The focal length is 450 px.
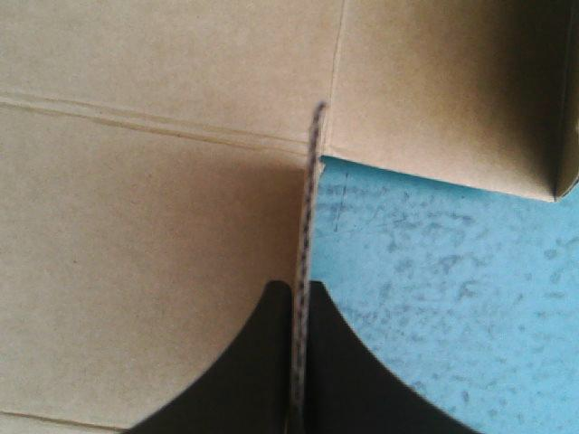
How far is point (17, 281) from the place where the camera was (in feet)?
0.552

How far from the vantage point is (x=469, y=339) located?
0.665ft

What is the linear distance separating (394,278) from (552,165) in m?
0.086

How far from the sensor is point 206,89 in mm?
177

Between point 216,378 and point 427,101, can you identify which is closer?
point 216,378

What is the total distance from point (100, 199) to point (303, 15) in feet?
0.355

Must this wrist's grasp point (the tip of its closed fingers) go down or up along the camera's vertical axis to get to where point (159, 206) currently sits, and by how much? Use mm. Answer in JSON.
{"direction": "up", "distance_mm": 28}

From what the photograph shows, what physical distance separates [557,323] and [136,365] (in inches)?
7.34

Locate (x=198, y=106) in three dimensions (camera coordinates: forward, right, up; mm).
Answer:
(177, -36, 36)

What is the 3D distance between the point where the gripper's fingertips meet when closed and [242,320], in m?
0.065

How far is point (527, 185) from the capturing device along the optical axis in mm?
197

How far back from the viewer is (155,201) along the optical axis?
0.576 ft

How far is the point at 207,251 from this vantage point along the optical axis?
0.179 meters

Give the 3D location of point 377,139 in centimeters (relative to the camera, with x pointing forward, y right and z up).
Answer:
(18.8, 3.7, 2.4)

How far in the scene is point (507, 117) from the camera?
19.5 centimetres

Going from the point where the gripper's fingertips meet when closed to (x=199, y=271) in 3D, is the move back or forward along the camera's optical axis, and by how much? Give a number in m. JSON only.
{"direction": "forward", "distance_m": 0.057}

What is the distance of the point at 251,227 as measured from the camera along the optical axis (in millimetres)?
182

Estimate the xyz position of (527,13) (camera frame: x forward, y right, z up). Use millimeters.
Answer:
(197, 104, 80)

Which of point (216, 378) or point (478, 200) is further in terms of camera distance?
point (478, 200)

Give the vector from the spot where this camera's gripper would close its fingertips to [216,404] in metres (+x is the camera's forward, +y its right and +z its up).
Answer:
(-0.056, -0.012, 0.001)

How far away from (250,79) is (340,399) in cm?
13.8

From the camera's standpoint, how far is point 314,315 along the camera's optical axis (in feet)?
0.320

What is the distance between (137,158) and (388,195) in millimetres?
104

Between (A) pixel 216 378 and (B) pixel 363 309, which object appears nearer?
(A) pixel 216 378
